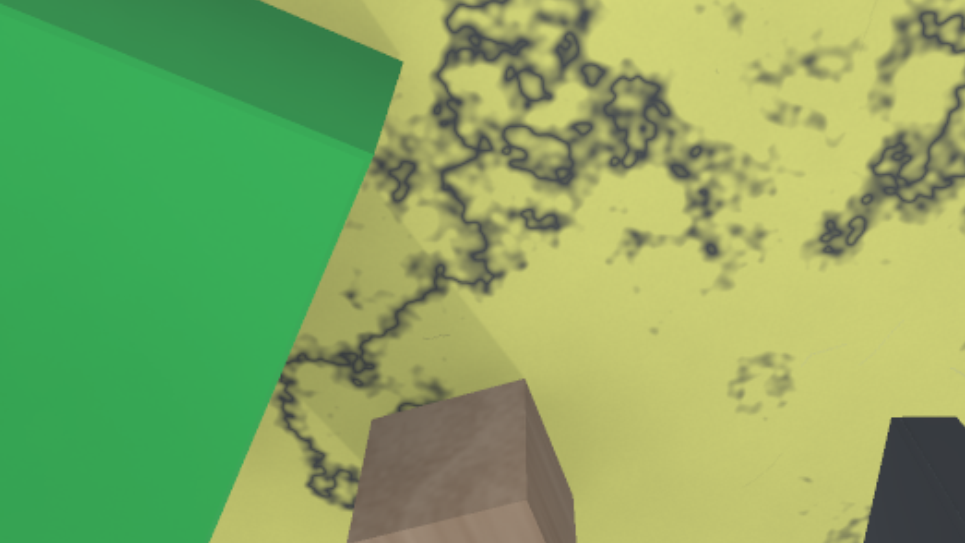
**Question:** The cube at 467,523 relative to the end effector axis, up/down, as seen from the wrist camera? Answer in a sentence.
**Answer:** Viewed through the wrist-mounted camera, the cube at 467,523 is displaced vertically from the gripper's boresight by 0.033 m down.

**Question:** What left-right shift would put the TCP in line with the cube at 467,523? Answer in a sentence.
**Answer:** The left/right displacement of the cube at 467,523 relative to the tool tip is 0.005 m right.

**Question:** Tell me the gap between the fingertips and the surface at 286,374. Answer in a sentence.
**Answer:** From the fingertips, the distance to the surface at 286,374 comes to 0.072 m.

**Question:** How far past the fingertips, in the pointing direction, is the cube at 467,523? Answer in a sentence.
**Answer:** The along-axis distance from the fingertips to the cube at 467,523 works out to 0.029 m.

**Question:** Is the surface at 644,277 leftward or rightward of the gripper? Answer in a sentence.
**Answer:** With respect to the fingers, the surface at 644,277 is located on the right.

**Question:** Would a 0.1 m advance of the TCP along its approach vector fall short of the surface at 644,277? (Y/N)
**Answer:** N

